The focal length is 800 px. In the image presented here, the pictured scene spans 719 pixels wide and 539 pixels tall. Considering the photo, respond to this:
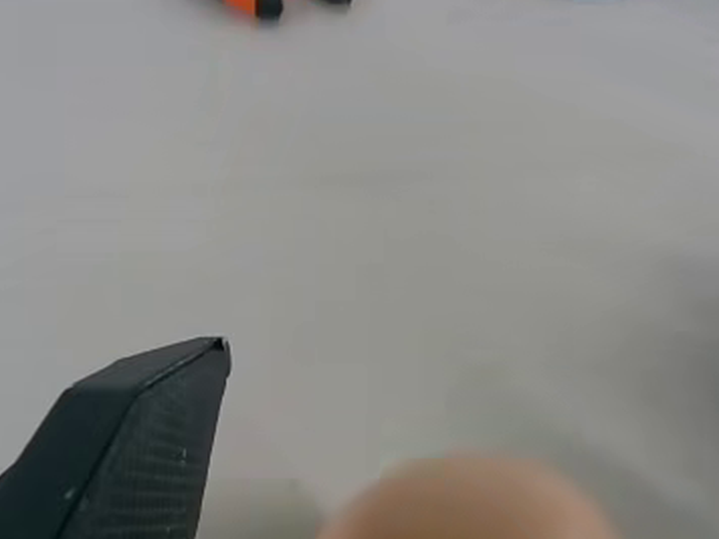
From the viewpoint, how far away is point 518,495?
119 millimetres

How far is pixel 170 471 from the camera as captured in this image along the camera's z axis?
8.3cm

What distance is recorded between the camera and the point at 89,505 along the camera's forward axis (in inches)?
2.58

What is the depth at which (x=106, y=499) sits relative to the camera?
0.07 metres

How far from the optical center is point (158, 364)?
8.7 centimetres
